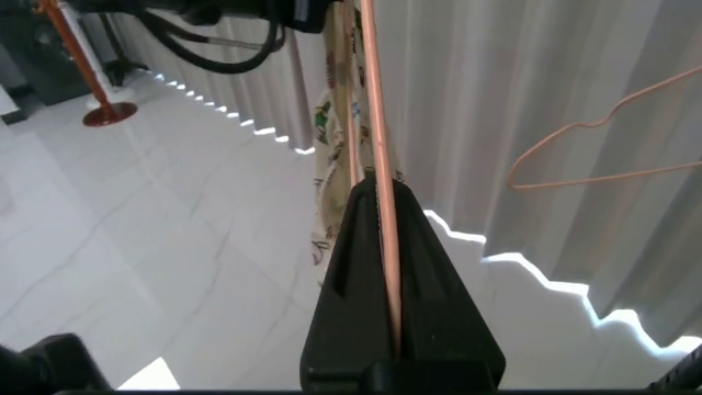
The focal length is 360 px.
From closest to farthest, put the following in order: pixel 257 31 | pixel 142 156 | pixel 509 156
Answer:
1. pixel 509 156
2. pixel 257 31
3. pixel 142 156

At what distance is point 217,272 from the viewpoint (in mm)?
1488

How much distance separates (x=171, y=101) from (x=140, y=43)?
2.333 ft

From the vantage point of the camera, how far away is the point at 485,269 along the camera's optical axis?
4.563 feet

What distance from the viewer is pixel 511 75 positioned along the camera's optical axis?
1031 millimetres

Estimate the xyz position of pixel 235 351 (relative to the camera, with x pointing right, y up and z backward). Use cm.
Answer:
(-38.4, -53.9, -121.3)

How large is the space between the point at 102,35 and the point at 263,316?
3014 mm

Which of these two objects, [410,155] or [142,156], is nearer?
[410,155]

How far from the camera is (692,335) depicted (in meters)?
1.00

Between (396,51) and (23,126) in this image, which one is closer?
(396,51)

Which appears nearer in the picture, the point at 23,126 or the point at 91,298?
the point at 91,298

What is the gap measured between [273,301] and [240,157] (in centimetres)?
103.9

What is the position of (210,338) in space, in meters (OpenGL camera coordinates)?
(-0.489, -0.512, -1.260)

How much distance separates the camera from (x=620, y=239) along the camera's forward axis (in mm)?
1031

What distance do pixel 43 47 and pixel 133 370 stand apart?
2.63 m

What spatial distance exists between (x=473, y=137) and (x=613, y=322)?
77.1cm

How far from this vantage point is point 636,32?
77.7 centimetres

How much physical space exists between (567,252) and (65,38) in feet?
10.15

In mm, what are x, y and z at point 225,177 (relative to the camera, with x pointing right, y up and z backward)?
(-676, 104, -1976)

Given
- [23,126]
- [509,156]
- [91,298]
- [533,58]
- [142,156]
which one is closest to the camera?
[533,58]

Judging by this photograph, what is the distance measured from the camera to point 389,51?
129.9 cm

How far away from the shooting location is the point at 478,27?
103.1cm

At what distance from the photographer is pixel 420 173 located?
150.4 centimetres
